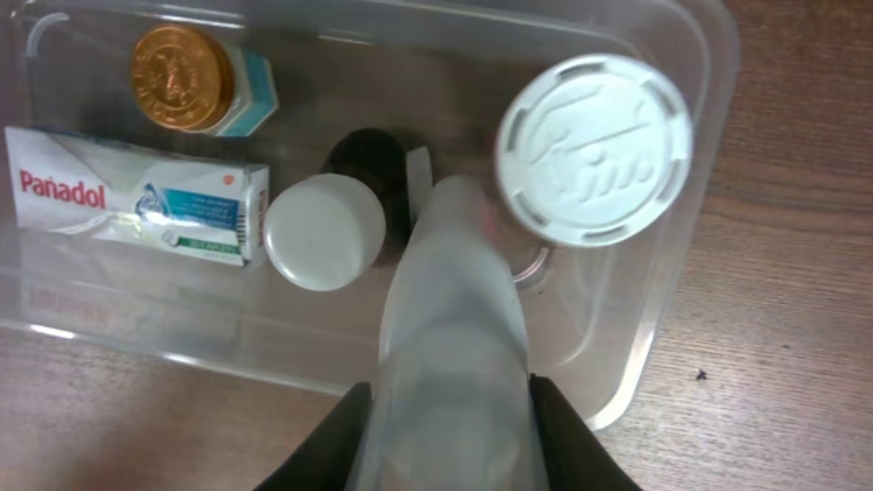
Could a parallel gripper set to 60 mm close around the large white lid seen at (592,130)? yes
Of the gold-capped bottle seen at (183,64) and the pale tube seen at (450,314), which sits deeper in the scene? the gold-capped bottle
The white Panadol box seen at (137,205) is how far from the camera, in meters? 0.21 m from the camera.
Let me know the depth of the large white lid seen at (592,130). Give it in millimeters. 79 mm, roughly.
